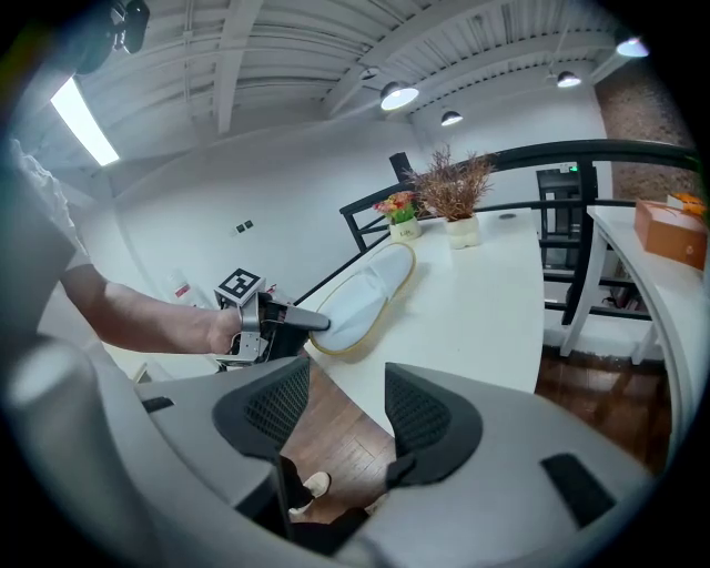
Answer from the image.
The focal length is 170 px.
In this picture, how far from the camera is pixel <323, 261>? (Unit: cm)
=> about 283.3 cm
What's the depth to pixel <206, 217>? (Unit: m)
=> about 1.740 m
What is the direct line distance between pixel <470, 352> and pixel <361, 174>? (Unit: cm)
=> about 376.2 cm
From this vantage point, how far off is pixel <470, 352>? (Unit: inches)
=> about 7.8 in
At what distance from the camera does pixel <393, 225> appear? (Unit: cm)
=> about 67.8 cm
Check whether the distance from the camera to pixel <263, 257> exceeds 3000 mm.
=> no
